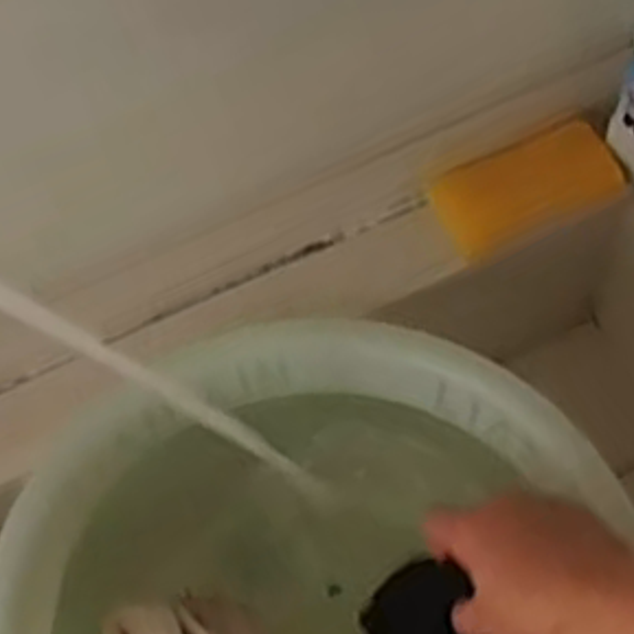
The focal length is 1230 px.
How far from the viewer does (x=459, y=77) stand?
0.697 m

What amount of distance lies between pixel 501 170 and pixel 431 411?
144 millimetres

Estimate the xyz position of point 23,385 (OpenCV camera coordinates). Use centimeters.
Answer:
(-16.3, 3.8, 67.9)

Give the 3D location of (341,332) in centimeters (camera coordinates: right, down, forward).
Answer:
(1.3, 0.9, 66.9)

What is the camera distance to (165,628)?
649mm

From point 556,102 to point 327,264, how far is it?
0.154 meters

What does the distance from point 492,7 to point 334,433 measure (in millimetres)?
249

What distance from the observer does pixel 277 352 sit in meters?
0.678

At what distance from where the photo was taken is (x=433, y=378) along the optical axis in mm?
661

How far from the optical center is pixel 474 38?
2.251 ft

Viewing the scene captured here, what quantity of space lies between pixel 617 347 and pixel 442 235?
179 millimetres

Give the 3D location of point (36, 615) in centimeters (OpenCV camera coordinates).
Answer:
(-14.3, 15.1, 61.1)

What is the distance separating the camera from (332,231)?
0.711 meters

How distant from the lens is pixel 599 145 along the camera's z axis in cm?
70.2

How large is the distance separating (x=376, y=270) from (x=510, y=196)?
0.285 feet

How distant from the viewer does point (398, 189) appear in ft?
2.327

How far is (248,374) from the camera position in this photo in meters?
0.682
